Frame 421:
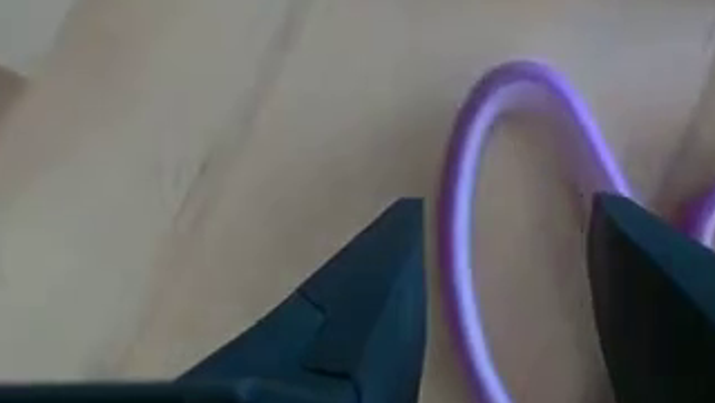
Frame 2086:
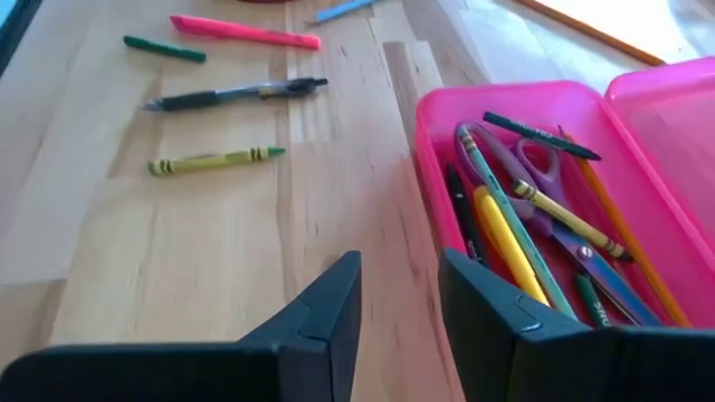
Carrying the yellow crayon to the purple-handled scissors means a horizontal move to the right in the frame.
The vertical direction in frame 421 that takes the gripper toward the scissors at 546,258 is down.
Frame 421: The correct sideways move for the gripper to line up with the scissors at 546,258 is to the right.
